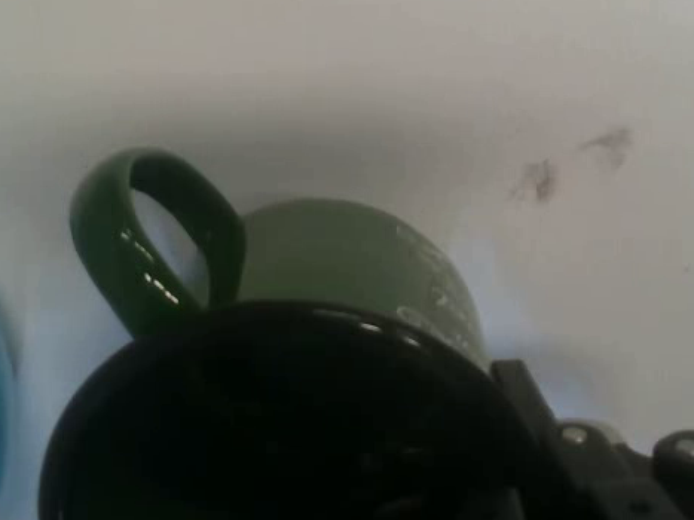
[request] Tell me if the surface at (565, 351) is beyond 100 mm from the camera. True or false?
[reply] true
[request] depth of the surface at (284, 60)
[reply] Somewhere near 237 mm.
[request] What distance separates the surface at (2, 501) from the camera?
[reply] 278 mm or so.
[request] How far is the surface at (471, 55) from where the picture was taken?
[reply] Estimated at 234 mm.
[request] How far is it from the surface at (690, 324) over to the surface at (234, 8)?
[reply] approx 150 mm
[request] Please determine how far apart the surface at (565, 351) and the surface at (284, 60) are.
[reply] They're about 112 mm apart.
[request] What's the depth to the surface at (95, 332)?
[reply] The surface at (95, 332) sits about 260 mm away.
